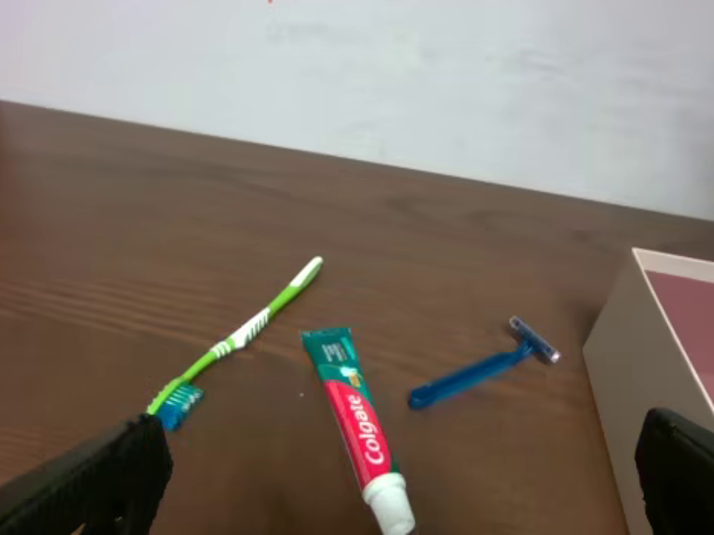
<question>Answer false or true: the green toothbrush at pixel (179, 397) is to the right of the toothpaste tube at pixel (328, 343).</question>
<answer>false</answer>
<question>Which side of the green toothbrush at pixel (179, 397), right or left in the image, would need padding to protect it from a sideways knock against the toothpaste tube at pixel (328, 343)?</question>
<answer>right</answer>
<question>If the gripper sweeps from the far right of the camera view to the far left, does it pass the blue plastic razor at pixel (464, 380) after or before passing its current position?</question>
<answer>before</answer>
